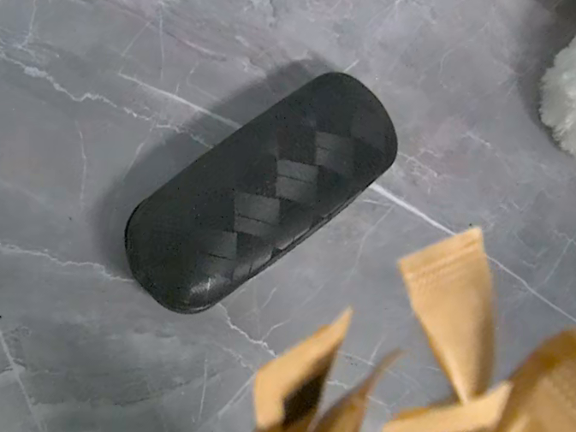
Q1. depth from camera for the point at (503, 26)
Options: 28.6 centimeters | 69.2 centimeters | 44.5 centimeters | 107.6 centimeters
A1. 44.5 centimeters

Q2. Can you tell how far the point at (222, 133) is from the camera?
Options: 31.9 centimeters | 58.5 centimeters
A2. 31.9 centimeters

Q3. At what distance from the camera does the point at (101, 316) appear?
Options: 13.8 centimeters | 7.3 centimeters | 3.9 centimeters | 25.8 centimeters
A3. 25.8 centimeters

Q4. What's the extra depth of the point at (438, 198) beyond the point at (105, 2)?
Options: 3.9 centimeters | 5.8 centimeters | 2.6 centimeters
A4. 5.8 centimeters

Q5. How far do you reckon the point at (438, 198) is from the point at (222, 133)?
Options: 13.9 centimeters | 7.0 centimeters
A5. 13.9 centimeters

Q6. For this photo, is the point at (0, 287) or the point at (388, 7) closer to the camera?
Options: the point at (0, 287) | the point at (388, 7)
A6. the point at (0, 287)

Q7. What's the length of the vector from the point at (105, 2) to the point at (0, 287)?
Options: 5.9 centimeters | 9.7 centimeters | 15.9 centimeters | 3.6 centimeters
A7. 15.9 centimeters

